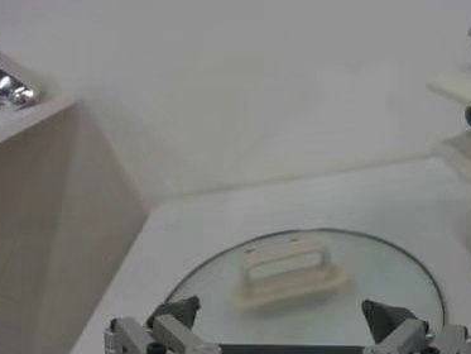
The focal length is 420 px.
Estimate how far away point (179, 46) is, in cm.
61.2
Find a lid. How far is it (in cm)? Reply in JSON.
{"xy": [282, 288], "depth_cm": 38.7}
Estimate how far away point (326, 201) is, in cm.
59.6
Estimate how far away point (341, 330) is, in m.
0.377
